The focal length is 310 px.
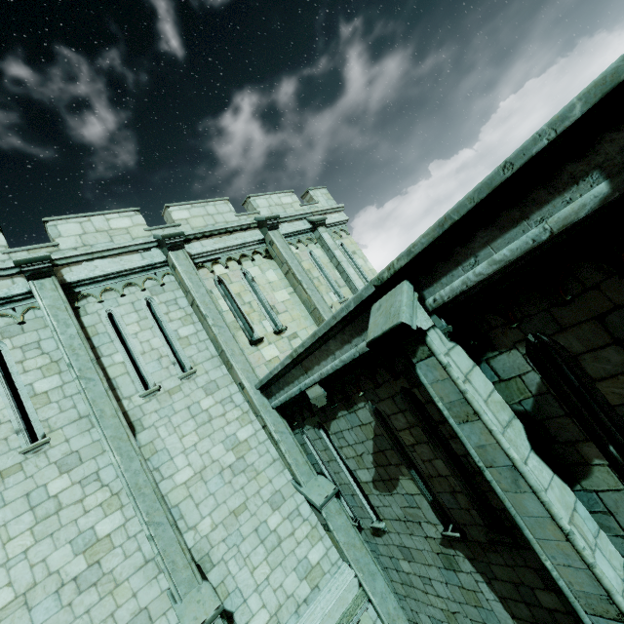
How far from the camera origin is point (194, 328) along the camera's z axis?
29.6ft

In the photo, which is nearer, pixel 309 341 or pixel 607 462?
pixel 607 462

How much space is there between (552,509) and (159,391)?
780cm

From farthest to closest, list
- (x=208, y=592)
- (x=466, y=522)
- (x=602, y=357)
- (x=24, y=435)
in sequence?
1. (x=24, y=435)
2. (x=208, y=592)
3. (x=466, y=522)
4. (x=602, y=357)

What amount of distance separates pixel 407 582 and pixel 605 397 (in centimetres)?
628

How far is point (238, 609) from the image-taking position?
634cm

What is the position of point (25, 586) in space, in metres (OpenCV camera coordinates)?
(-4.92, 4.72, 5.36)

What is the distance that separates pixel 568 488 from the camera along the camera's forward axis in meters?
3.75

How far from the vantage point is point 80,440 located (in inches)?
264

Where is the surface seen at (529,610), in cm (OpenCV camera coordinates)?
(330, 452, 472)

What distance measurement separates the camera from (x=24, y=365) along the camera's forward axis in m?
6.85

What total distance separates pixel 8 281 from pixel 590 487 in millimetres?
11243

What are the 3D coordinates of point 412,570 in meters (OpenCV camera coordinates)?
(2.13, 5.45, 6.57)

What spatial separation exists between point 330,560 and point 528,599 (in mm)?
4299

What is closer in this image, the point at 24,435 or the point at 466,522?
the point at 466,522

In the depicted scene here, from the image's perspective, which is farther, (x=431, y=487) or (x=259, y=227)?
(x=259, y=227)

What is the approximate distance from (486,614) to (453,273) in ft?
19.9

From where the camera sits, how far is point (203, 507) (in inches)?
275

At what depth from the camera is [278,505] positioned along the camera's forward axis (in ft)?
25.0

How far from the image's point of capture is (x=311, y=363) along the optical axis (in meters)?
6.42

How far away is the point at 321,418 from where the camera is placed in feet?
23.8

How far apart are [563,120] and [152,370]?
8739 mm

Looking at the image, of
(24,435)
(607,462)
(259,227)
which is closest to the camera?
(607,462)
